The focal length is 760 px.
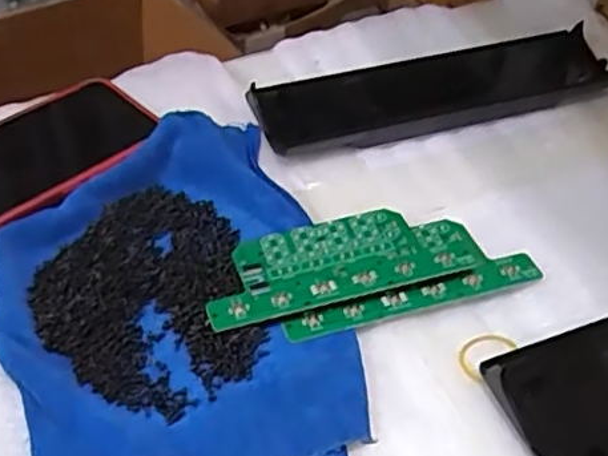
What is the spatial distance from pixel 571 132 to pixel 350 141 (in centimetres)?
14.4

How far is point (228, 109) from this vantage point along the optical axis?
1.613 feet

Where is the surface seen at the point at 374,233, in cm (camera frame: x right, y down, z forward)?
(3.7, 0.3, 40.9)

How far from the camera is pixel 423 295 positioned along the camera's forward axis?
0.392 metres

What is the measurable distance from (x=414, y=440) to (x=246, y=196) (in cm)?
15.9

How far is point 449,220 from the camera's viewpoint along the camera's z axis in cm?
43.2

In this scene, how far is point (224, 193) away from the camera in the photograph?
427 mm

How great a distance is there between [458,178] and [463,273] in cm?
8.0

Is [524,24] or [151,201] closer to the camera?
[151,201]

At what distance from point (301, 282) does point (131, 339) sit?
8.9 cm

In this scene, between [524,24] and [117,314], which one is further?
[524,24]

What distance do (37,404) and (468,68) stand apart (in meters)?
0.358

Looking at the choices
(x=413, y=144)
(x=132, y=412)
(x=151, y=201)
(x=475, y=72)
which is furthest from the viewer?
(x=475, y=72)

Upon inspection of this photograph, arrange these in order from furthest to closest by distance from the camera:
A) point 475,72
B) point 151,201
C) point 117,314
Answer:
point 475,72 → point 151,201 → point 117,314

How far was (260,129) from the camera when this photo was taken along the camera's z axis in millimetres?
470

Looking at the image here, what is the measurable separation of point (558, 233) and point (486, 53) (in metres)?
0.168

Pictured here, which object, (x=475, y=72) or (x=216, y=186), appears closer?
(x=216, y=186)

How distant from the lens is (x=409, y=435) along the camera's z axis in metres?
0.348

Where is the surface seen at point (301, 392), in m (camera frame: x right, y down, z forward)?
(-0.002, 0.076, 0.351)

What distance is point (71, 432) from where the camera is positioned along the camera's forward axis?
323 mm

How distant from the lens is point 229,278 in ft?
1.268

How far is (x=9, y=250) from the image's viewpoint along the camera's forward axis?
38.6 cm

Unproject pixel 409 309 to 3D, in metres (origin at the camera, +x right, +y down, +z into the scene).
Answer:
(0.052, 0.041, 0.389)
